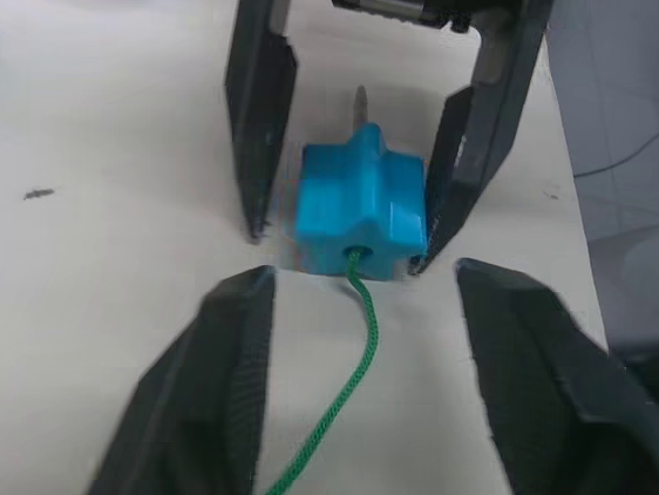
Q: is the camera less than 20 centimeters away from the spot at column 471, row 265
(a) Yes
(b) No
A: a
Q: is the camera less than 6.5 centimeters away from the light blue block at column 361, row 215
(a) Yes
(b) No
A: b
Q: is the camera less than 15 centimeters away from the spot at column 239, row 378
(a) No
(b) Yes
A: b
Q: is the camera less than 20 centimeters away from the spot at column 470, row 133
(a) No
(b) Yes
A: b
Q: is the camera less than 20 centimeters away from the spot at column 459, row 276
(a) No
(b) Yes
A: b
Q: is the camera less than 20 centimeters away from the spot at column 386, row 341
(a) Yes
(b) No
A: a
